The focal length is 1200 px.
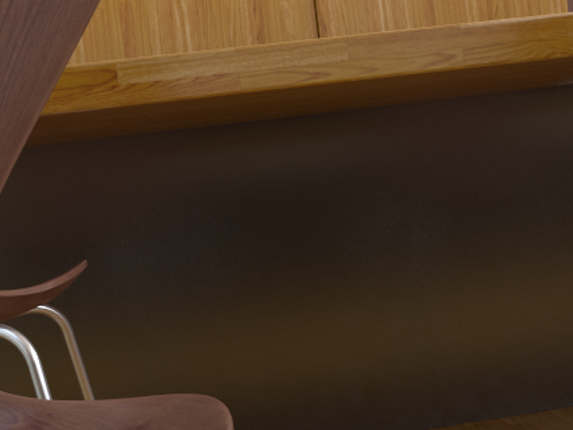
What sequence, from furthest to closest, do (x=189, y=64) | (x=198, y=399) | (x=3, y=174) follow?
(x=189, y=64)
(x=3, y=174)
(x=198, y=399)

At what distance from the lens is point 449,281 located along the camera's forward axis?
203cm

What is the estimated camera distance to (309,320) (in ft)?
6.60

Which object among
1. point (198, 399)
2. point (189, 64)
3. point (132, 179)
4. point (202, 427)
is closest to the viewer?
point (202, 427)

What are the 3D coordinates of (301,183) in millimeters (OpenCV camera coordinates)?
(25, -52, 2005)

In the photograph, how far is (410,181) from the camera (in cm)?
202

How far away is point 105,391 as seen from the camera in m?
1.98

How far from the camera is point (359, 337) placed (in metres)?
2.02

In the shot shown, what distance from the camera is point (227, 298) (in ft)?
6.56

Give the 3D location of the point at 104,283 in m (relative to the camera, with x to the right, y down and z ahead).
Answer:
(-0.30, 0.11, 1.98)

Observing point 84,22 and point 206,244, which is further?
point 206,244

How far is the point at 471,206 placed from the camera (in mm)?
2030

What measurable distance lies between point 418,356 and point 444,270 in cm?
15

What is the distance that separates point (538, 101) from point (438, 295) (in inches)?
14.8

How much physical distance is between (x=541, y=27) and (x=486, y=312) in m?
0.84

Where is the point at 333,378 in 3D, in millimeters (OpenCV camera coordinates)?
(80, 275, 2019)

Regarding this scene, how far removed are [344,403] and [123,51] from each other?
756 mm

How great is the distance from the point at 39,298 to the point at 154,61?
0.28 meters

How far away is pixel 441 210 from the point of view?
203cm

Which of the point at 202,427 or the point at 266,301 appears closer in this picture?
the point at 202,427

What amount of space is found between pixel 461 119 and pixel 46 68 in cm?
158

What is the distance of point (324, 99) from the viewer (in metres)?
1.57

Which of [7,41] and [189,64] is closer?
[7,41]
